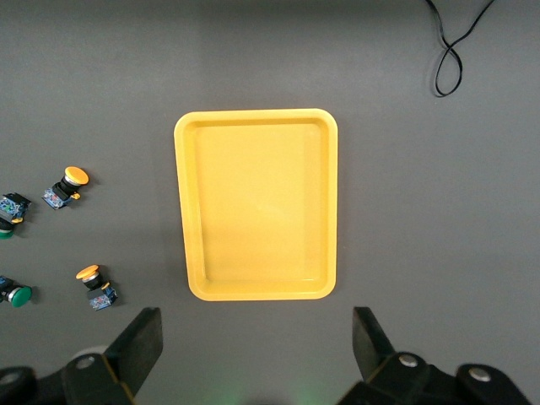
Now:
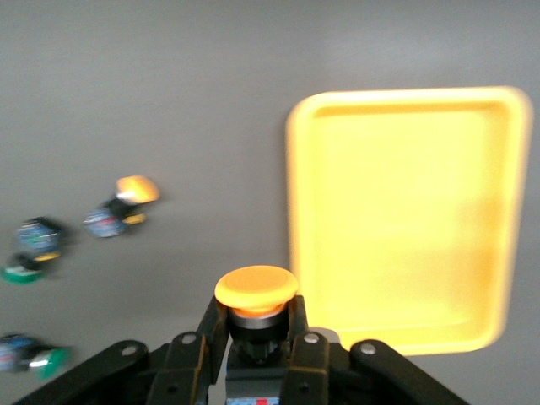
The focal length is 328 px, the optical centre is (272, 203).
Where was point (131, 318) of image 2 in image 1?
[76, 267]
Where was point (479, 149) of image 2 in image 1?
[315, 151]
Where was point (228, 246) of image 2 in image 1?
[141, 217]
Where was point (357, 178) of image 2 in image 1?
[228, 170]
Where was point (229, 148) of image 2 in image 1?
[139, 148]
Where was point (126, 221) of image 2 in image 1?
[70, 197]
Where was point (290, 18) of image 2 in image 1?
[176, 61]
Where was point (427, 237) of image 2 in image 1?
[282, 214]
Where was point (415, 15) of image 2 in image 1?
[261, 58]
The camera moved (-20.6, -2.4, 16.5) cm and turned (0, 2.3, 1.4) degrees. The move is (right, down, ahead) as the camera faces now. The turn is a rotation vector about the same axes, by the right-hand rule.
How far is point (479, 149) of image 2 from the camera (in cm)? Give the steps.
Same point in image 1: (315, 151)
Lens distortion: small
Without the rotation = (315, 151) rotated by (0, -2.3, -1.4) degrees = (300, 150)
Shift in x = 300 - 479 = -179 px
Pixels from centre = 300 - 272 = 28 px
Depth = (focal length * move right - pixels from centre * move ahead) / shift = (328 * (-20.6) - 28 * 16.5) / (-179) = (-6756.8 - 462) / (-179) = -7218.8 / (-179) = 40.3 cm
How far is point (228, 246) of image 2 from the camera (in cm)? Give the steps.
Same point in image 1: (141, 217)
Lens distortion: small
Without the rotation = (141, 217) rotated by (0, -2.3, -1.4) degrees = (126, 221)
Shift in x = 126 - 228 = -102 px
Pixels from centre = 126 - 272 = -146 px
Depth = (focal length * move right - pixels from centre * move ahead) / shift = (328 * (-20.6) - (-146) * 16.5) / (-102) = (-6756.8 - (-2409)) / (-102) = -4347.8 / (-102) = 42.6 cm
